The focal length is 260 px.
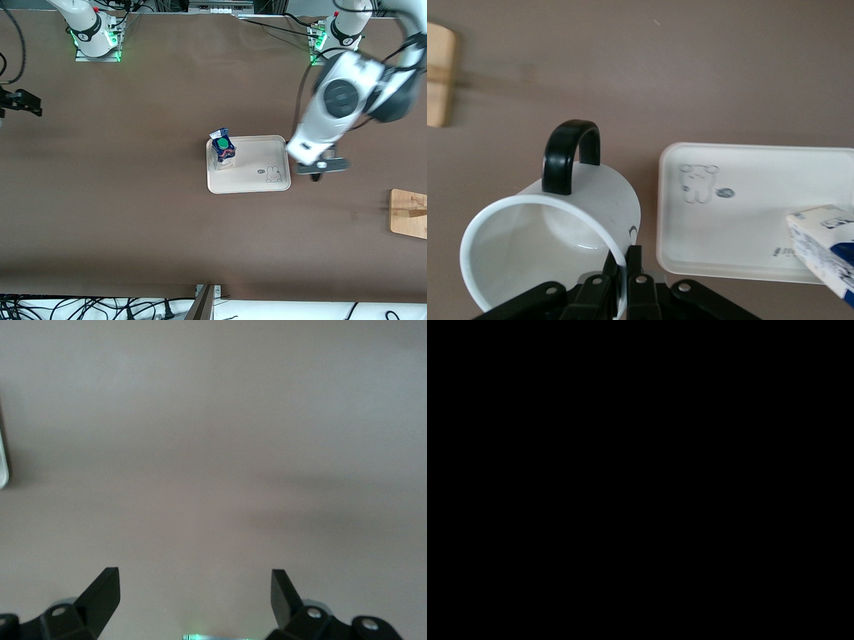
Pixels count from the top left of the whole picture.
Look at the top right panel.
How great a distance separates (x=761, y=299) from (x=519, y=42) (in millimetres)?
577

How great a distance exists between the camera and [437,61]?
412 mm

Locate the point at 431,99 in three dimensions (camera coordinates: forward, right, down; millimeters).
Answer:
(423, -349, -105)

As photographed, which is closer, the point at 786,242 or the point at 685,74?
the point at 685,74

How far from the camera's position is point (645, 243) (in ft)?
1.43

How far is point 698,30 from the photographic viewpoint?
0.38 meters

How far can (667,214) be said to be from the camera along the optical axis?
0.42 meters

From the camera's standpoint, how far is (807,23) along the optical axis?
360mm

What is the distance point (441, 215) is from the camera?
46.5 cm

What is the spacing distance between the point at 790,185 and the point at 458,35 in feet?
1.88

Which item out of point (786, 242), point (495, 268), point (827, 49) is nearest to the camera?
point (495, 268)

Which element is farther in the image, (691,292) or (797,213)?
(797,213)

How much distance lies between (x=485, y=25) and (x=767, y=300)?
0.64 metres

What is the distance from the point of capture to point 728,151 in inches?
15.64

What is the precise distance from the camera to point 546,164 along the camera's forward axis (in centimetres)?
12.5

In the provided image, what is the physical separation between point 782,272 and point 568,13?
0.53m

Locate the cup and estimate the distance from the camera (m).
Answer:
(553,251), 0.196 m

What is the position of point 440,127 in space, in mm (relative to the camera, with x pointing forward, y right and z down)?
(437, -346, -61)
